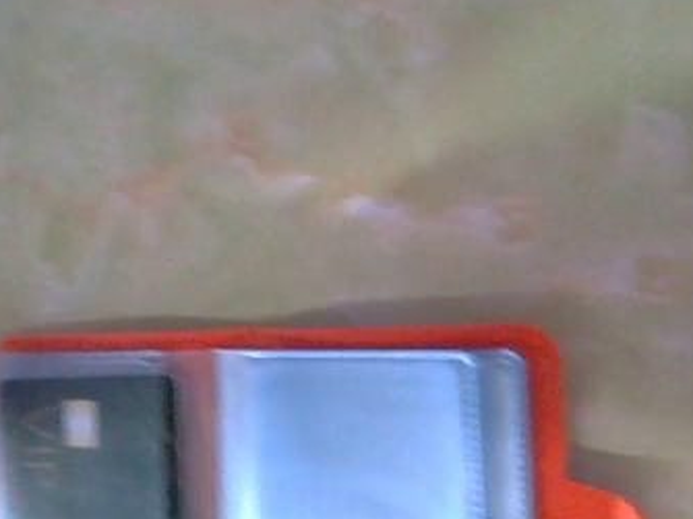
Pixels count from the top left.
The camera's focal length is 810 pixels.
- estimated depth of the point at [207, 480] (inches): 7.3
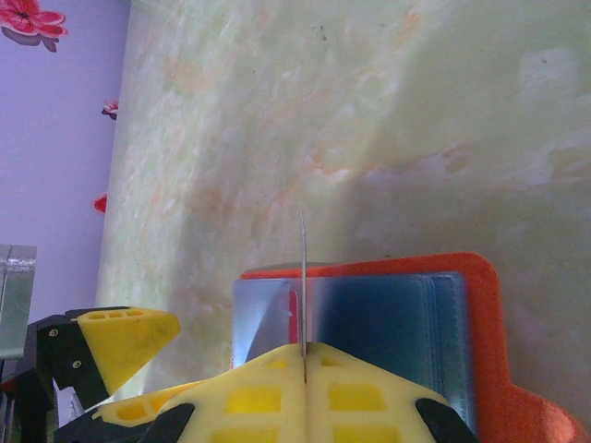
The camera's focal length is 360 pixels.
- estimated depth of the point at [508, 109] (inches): 4.0
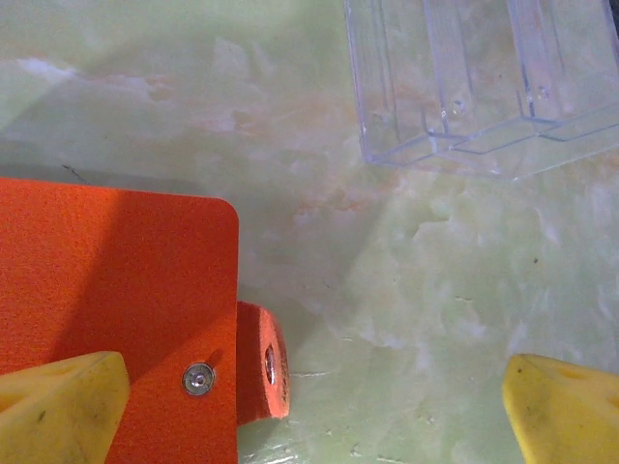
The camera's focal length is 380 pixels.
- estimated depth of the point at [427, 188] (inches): 7.0
